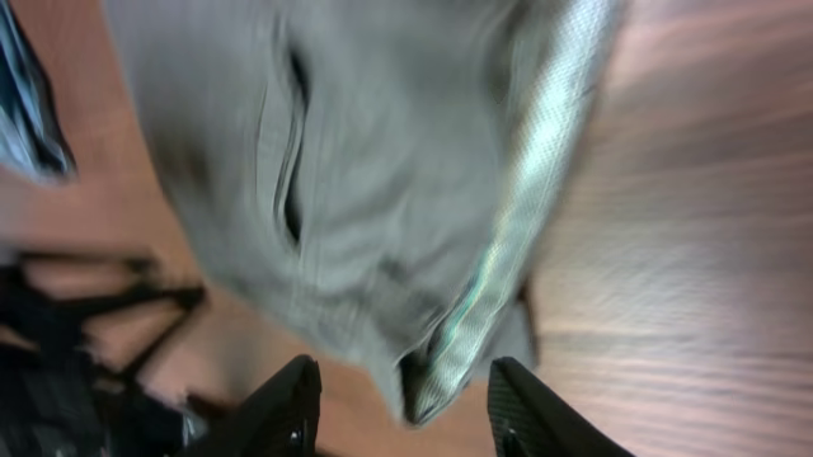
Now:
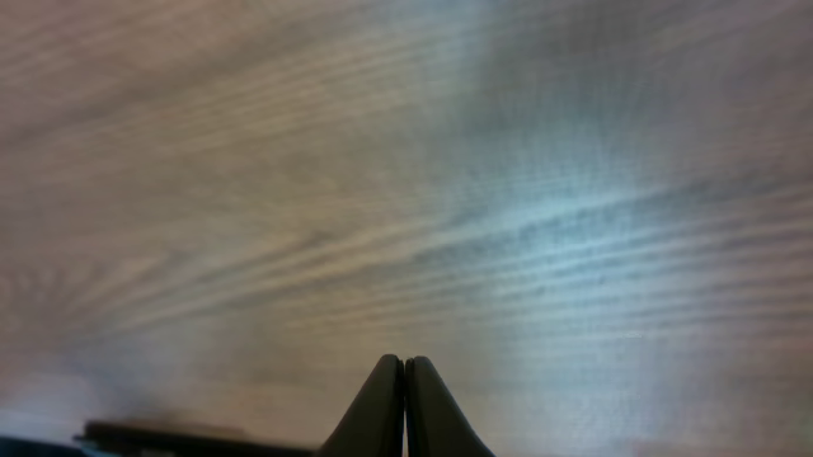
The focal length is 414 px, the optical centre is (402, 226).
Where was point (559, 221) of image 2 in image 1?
[573, 334]
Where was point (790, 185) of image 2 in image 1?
[767, 357]
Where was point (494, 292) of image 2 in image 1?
hidden
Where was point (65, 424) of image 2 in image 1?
[173, 380]
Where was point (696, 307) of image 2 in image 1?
[687, 436]
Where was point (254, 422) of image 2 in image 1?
hidden
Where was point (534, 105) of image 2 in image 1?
[559, 246]
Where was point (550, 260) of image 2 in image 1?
[563, 362]
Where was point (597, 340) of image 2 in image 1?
hidden
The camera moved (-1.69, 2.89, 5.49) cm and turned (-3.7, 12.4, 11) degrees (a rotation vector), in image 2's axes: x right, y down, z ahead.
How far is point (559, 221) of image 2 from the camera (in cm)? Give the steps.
In image 1: (573, 334)
Lens distortion: small
With the camera's turn undone = (573, 334) rotated by (3.7, -12.4, -11) degrees = (488, 276)
Parallax in x = 488 − 559 = -71 px
Pixels from centre = 488 − 402 = 86 px
Depth = (focal length × move right − pixels from centre × move ahead) / parallax = (414 × (-1.69) − 86 × 5.49) / (-71) = (-699.66 − 472.14) / (-71) = -1171.8 / (-71) = 16.5 cm
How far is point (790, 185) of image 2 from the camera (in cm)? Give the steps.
In image 1: (767, 357)
Lens distortion: small
With the camera's turn undone = (767, 357) rotated by (3.7, -12.4, -11) degrees = (641, 259)
Parallax in x = 641 − 790 = -149 px
Pixels from centre = 641 − 402 = 239 px
Depth = (focal length × move right − pixels from centre × move ahead) / parallax = (414 × (-1.69) − 239 × 5.49) / (-149) = (-699.66 − 1312.11) / (-149) = -2011.77 / (-149) = 13.5 cm
